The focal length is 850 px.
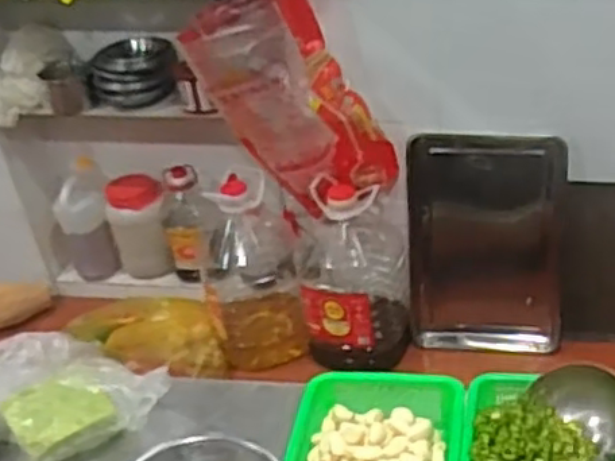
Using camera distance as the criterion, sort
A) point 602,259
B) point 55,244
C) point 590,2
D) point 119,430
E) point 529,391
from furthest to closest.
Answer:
point 55,244 > point 602,259 > point 590,2 > point 119,430 > point 529,391

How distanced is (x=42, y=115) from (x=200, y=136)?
0.442 meters

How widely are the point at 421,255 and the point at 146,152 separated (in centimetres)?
88.0

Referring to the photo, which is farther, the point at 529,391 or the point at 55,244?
the point at 55,244

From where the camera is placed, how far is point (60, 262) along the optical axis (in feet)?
9.144

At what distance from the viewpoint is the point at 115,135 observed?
8.495ft

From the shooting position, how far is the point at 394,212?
225.4cm

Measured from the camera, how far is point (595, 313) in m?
2.236

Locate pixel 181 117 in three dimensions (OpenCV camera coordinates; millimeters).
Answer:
(-337, -308, 2457)

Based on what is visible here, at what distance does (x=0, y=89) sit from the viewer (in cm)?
248.7

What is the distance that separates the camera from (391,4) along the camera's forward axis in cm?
202.9

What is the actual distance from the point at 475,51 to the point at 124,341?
1.138 metres

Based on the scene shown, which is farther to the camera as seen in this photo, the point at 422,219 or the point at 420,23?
the point at 422,219

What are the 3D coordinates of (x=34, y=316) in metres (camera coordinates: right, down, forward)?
(-0.839, 0.275, 2.810)

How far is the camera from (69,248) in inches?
105.69

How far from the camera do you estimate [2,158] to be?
8.674 feet

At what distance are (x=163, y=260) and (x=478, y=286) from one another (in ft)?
3.453

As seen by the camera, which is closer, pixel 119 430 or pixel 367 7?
pixel 119 430

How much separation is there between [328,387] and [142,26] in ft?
5.646

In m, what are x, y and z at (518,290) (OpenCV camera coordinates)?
(0.583, 0.165, 2.274)

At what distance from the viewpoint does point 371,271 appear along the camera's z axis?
2.213m

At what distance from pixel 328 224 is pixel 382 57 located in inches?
17.15

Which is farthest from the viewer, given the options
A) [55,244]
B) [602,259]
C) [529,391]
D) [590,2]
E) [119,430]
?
[55,244]
